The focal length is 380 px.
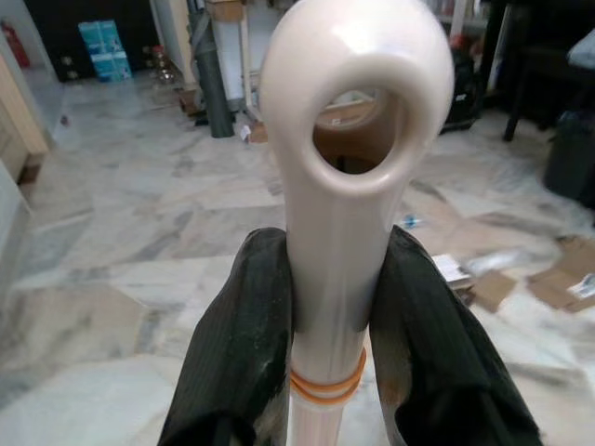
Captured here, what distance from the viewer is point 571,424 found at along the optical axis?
804 mm

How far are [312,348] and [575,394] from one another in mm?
1037

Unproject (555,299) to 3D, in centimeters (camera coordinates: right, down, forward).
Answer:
(70.2, 21.6, 104.0)

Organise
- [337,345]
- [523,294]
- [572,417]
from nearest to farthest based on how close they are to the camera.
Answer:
[337,345], [572,417], [523,294]

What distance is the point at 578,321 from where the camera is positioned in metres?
0.990

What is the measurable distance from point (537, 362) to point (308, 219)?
1.067 metres

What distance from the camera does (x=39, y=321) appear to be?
105.8 centimetres

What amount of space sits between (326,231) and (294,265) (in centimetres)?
1.4

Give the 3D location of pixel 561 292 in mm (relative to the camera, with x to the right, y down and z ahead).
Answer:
(728, 199, 1056)

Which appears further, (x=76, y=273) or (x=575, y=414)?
(x=76, y=273)

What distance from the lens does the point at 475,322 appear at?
0.068 meters

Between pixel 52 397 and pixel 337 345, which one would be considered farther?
pixel 52 397

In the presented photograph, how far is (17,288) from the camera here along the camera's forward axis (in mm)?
1169

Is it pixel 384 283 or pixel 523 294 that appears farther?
pixel 523 294

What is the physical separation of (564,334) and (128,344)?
3.685 ft

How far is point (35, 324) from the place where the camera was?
3.440 feet

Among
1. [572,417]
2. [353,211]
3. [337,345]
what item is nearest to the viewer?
[353,211]

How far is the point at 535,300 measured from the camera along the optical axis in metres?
1.051

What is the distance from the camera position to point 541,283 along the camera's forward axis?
3.574 ft

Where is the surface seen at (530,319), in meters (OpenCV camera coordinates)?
(0.610, 0.260, 1.002)

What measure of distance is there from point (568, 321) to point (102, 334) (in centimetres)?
123.6

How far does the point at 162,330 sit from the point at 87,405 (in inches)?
9.17

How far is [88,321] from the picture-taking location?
105.3 centimetres
